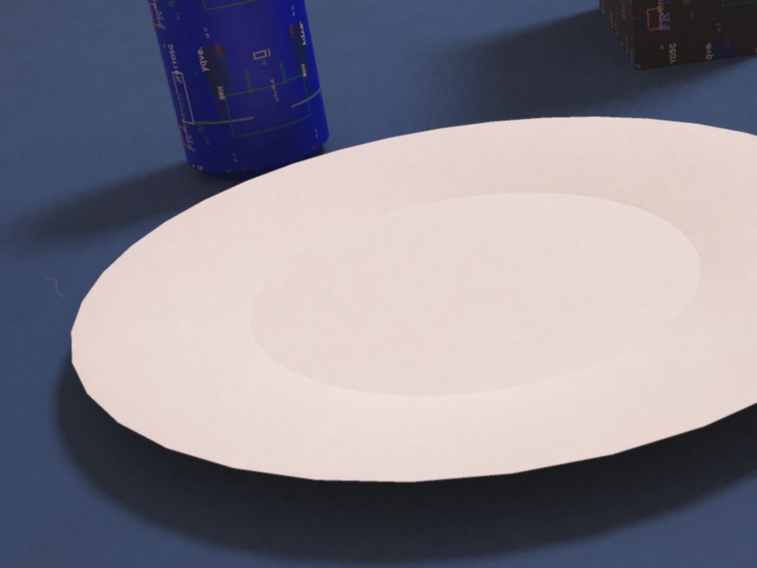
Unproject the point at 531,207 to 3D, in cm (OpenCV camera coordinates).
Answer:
(5.1, -2.5, 35.6)

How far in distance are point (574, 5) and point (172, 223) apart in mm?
360

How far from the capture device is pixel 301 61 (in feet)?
1.41

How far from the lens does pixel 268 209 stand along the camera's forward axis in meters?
0.37

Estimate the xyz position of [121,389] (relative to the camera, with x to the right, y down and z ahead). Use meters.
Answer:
(-0.064, 0.026, 0.267)

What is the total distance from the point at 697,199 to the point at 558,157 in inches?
2.42

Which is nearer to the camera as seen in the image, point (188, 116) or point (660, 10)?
point (188, 116)

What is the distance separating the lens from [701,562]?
20.0cm

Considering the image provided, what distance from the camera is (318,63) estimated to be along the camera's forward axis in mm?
608

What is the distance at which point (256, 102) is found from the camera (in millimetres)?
423

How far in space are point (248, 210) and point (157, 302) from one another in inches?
2.68

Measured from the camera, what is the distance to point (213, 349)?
0.951ft

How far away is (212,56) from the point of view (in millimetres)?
414

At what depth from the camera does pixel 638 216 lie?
33.6 centimetres

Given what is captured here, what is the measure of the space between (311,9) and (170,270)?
0.46 meters

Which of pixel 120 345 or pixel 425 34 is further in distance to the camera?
pixel 425 34

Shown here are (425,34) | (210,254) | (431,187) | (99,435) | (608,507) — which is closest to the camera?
(608,507)

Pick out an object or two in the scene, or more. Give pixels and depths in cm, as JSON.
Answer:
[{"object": "plate", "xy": [442, 304], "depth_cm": 30.3}]
